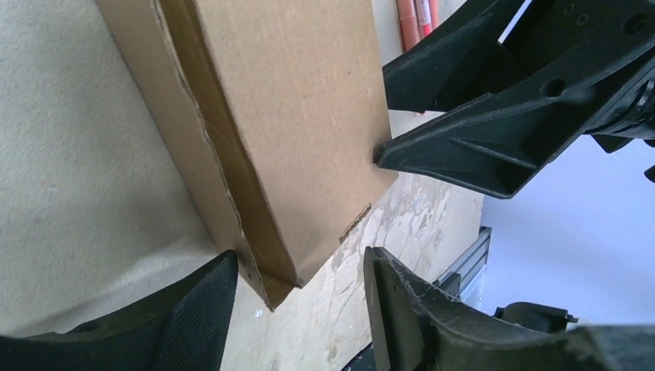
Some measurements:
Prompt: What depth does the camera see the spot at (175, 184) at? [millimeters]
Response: 153 mm

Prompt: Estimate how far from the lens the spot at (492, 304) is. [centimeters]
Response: 69.8 cm

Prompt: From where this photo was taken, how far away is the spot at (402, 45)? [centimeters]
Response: 30.0 cm

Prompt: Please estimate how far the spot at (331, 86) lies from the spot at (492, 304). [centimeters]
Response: 69.5 cm

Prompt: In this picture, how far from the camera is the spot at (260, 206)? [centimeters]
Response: 12.7 cm

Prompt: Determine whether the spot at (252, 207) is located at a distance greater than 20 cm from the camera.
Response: No

